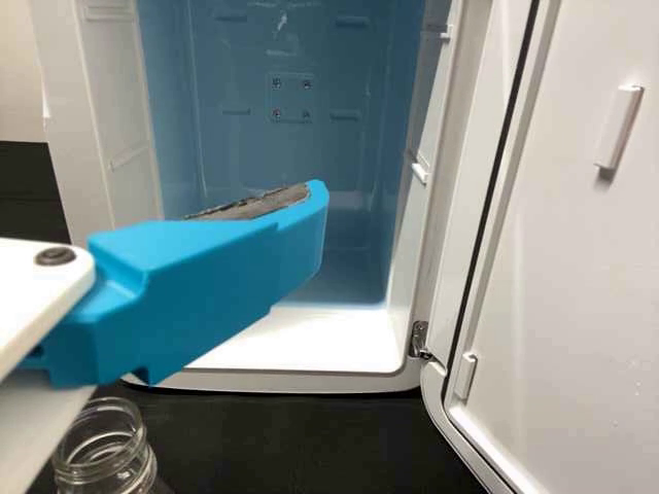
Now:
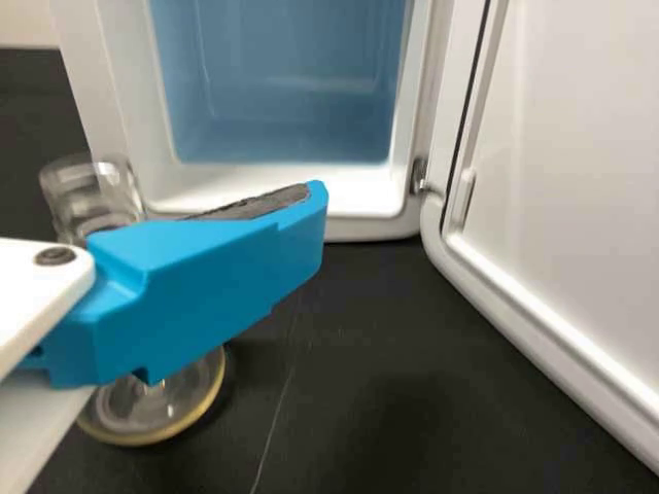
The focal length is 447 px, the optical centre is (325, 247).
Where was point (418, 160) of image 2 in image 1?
[418, 324]
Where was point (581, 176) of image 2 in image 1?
[585, 399]
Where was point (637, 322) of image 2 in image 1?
out of view
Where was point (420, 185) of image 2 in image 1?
[420, 349]
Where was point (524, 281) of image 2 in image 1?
[532, 478]
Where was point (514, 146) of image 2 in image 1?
[516, 346]
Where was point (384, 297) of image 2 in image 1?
[388, 473]
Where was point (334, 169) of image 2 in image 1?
[331, 309]
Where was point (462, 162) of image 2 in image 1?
[464, 343]
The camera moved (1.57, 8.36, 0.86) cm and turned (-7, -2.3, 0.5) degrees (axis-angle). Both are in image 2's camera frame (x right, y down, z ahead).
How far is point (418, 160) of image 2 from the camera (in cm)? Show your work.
In image 1: (418, 324)
Lens distortion: small
With the camera's turn undone = (418, 324) rotated by (7, 2.3, -0.5) degrees = (436, 268)
Parallax in y = 268 − 160 = 108 px
Pixels from centre = 268 − 247 = 21 px
Depth = (focal length × move down − pixels from centre × move ahead) / parallax = (447 × 8.36 − 21 × 0.86) / 108 = (3736.92 − 18.06) / 108 = 3718.86 / 108 = 34.4 cm
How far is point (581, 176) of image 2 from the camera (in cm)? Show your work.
In image 1: (585, 399)
Lens distortion: small
With the camera's turn undone = (585, 399) rotated by (7, 2.3, -0.5) degrees = (602, 341)
Parallax in y = 341 − 176 = 165 px
Pixels from centre = 341 − 247 = 94 px
Depth = (focal length × move down − pixels from centre × move ahead) / parallax = (447 × 8.36 − 94 × 0.86) / 165 = (3736.92 − 80.84) / 165 = 3656.08 / 165 = 22.2 cm
